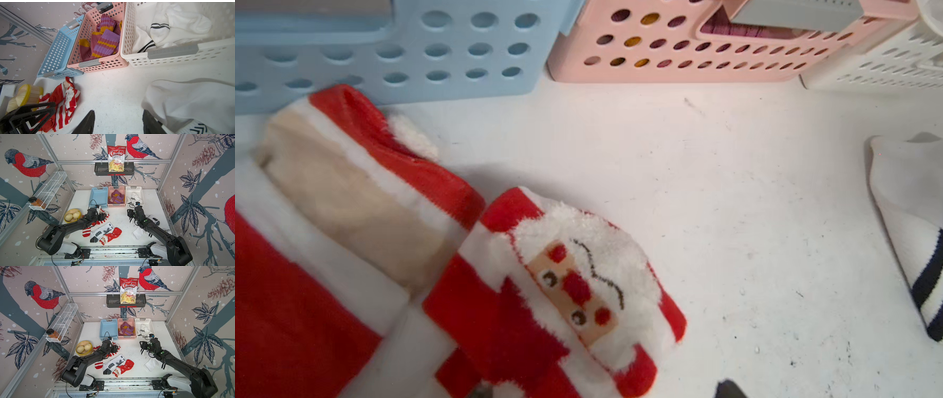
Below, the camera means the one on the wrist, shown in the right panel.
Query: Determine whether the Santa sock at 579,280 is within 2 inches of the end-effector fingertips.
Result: Yes
